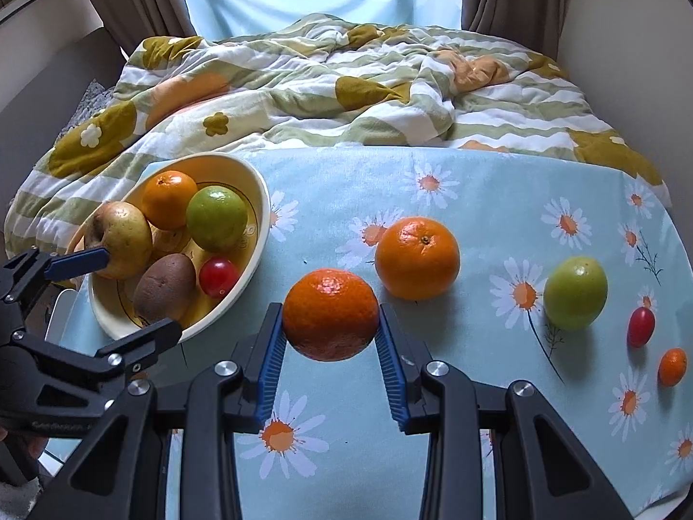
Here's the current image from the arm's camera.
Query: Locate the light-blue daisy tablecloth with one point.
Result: (448, 179)
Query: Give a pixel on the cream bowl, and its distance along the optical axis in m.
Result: (258, 199), 0.24 metres
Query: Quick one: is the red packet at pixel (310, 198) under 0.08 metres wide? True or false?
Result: No red packet in view, so I can't say.
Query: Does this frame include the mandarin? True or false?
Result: True
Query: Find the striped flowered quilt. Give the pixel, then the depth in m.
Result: (328, 93), 0.62 metres
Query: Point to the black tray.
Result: This photo doesn't show any black tray.
